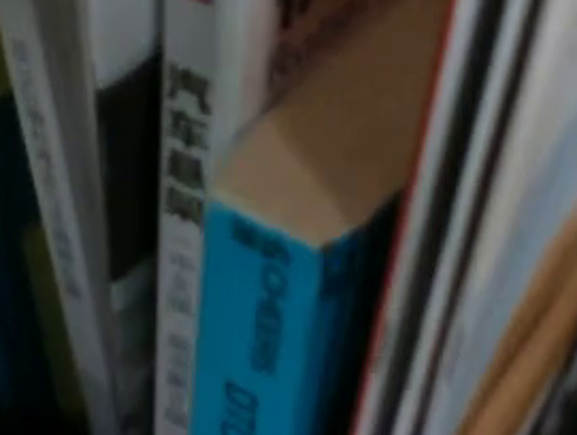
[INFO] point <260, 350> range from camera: 20.3 centimetres.
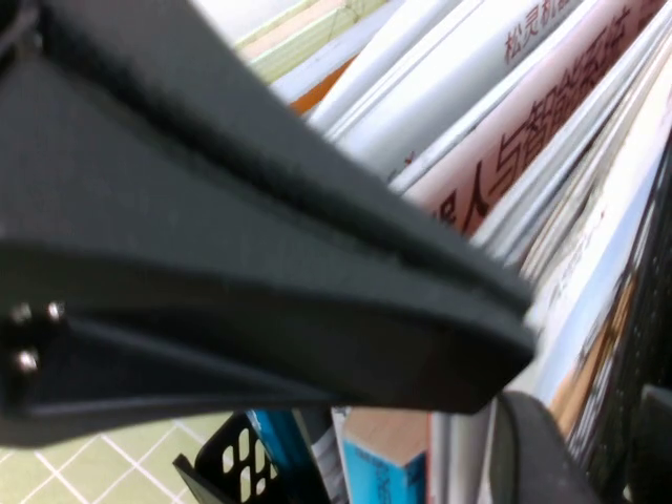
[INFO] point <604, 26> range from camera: 21.1 centimetres.
